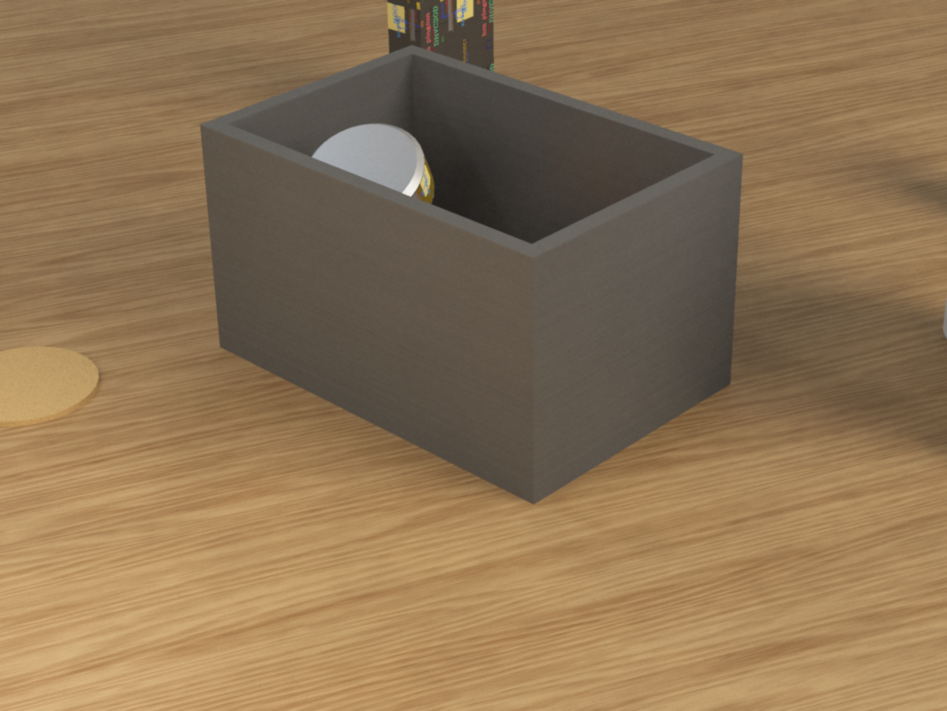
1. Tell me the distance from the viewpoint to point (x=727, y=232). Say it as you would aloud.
One hundred twenty-eight centimetres.
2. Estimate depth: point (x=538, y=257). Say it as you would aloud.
One hundred fourteen centimetres.
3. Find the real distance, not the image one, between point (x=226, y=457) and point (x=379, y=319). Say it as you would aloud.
Thirteen centimetres.
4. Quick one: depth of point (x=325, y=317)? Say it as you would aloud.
One hundred thirty centimetres.
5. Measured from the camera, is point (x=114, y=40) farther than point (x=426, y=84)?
Yes.
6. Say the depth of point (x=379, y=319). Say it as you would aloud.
One hundred twenty-six centimetres.
